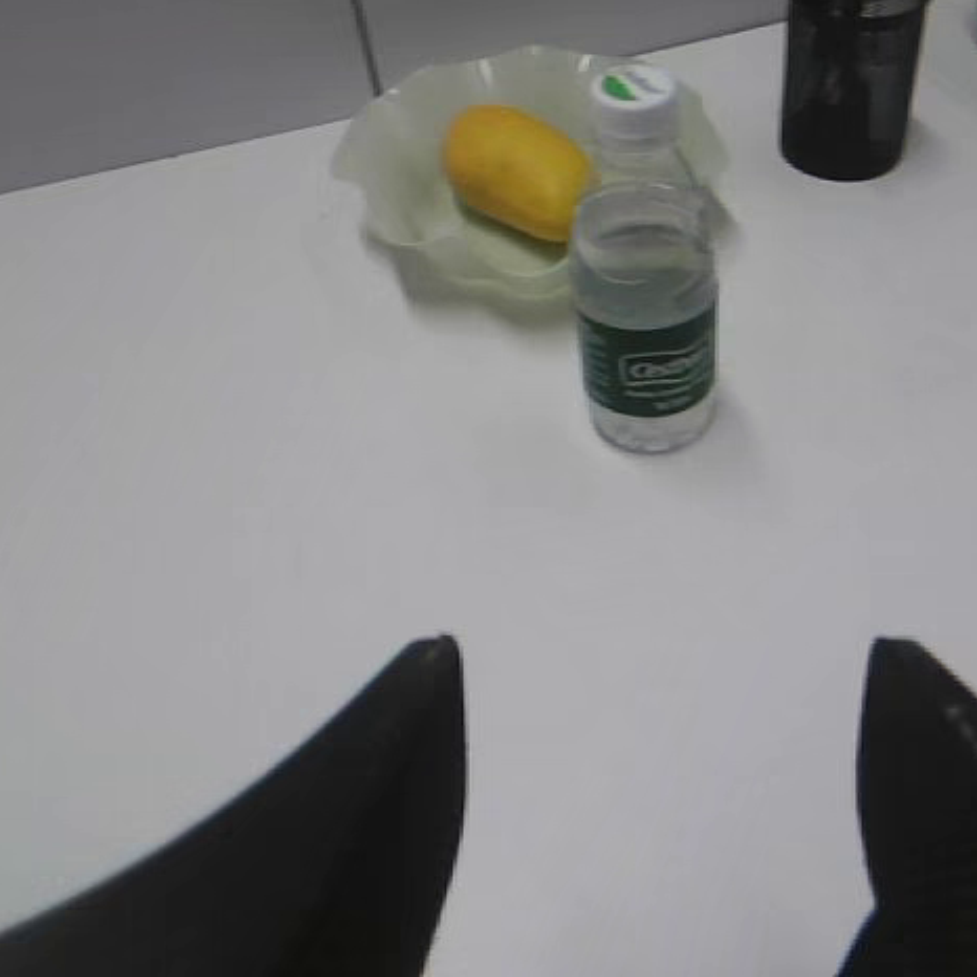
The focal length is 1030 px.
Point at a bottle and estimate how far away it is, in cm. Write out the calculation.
Position in the image: (642, 254)
Edges: (570, 266), (712, 252)
Span in pixels = sqrt((712 - 570)^2 + (266 - 252)^2) = 143 px
Physical span ≈ 5.7 cm
Distance from the camera = focal length * physical span / span in pixels = 1030 * 5.7 / 143 = 41.1 cm
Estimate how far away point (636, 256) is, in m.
0.40
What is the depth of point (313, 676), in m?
0.40
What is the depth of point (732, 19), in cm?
76.5
